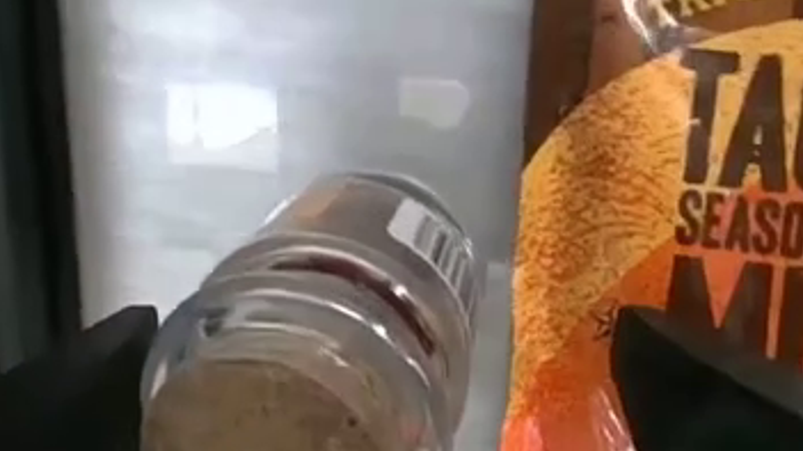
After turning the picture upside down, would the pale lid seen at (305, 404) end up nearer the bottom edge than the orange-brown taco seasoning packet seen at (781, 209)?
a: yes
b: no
b: no
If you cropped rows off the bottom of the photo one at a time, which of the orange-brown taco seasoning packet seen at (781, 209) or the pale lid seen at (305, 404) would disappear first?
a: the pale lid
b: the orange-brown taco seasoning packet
a: the pale lid
